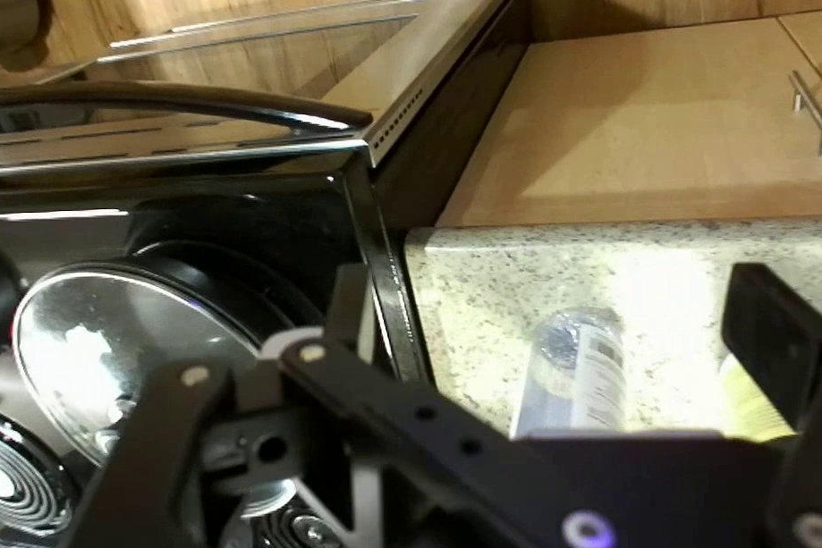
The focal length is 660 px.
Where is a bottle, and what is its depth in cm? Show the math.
Pixel: (575, 369)
Edges: (526, 373), (623, 369)
Size in pixels = sqrt((623 - 526)^2 + (373 - 369)^2) = 97 px
Physical size: about 7.0 cm
Distance = focal length * physical size / size in pixels = 660 * 7.0 / 97 = 47.6 cm
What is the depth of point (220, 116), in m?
0.625
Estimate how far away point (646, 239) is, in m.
0.494
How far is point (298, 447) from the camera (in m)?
0.117
